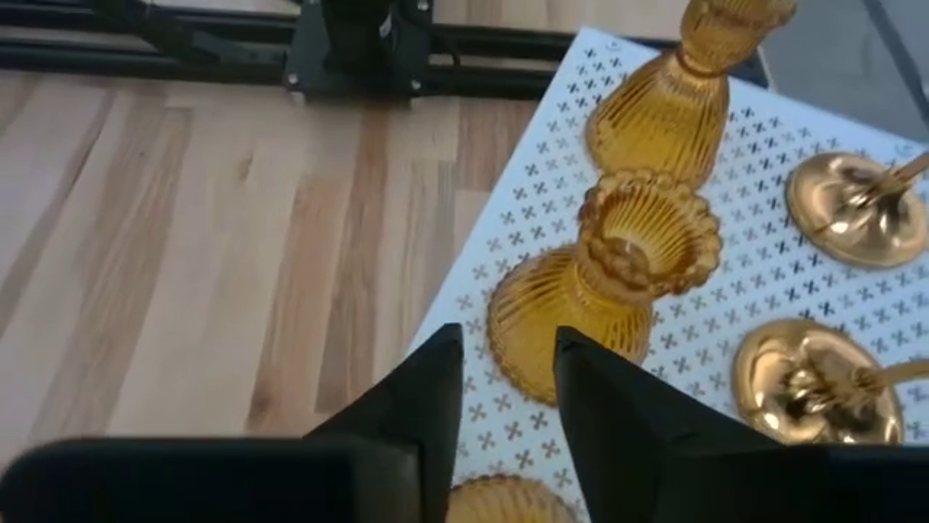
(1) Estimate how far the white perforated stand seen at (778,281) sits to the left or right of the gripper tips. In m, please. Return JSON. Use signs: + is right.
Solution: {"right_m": 0.139}
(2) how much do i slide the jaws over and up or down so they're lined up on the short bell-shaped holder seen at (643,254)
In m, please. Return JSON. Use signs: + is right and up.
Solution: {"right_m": 0.041, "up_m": 0.011}
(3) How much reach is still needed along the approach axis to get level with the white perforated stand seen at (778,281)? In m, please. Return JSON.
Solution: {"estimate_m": 0.110}
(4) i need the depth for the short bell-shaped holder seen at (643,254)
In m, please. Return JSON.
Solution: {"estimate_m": 0.134}
